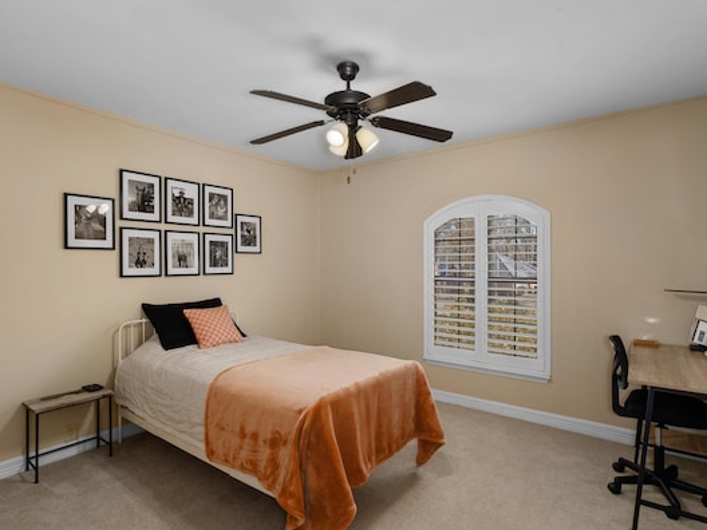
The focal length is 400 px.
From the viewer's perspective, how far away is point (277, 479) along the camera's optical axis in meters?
2.11

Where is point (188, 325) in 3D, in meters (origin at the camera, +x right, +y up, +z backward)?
(-1.46, -0.54, -3.52)

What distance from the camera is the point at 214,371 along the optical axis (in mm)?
2707

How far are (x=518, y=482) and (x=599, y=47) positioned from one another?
2784 millimetres

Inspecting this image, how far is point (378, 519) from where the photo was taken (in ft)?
7.42

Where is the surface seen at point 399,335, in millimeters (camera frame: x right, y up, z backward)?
(542, -820, -4590)

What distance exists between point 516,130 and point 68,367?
4.34 metres

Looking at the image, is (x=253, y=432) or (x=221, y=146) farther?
(x=221, y=146)

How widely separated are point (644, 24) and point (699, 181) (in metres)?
1.51

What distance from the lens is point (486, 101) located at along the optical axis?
3.06 metres

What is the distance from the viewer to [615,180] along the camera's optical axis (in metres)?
3.27

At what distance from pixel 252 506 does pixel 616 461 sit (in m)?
2.63

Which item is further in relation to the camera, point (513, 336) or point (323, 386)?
point (513, 336)

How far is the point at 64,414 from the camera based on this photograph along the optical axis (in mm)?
3105

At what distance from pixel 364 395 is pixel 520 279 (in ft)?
6.92

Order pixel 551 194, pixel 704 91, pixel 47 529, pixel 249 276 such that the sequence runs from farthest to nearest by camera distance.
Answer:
pixel 249 276 > pixel 551 194 > pixel 704 91 > pixel 47 529

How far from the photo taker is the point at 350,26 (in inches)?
83.2

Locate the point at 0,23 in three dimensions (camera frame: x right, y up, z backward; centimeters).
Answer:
(-185, 126, -212)

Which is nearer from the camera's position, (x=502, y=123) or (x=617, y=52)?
(x=617, y=52)

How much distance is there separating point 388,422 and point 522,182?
2557 millimetres

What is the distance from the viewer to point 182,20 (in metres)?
2.10

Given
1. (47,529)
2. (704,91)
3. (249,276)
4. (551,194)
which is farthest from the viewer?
(249,276)

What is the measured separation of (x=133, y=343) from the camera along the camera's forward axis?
351cm
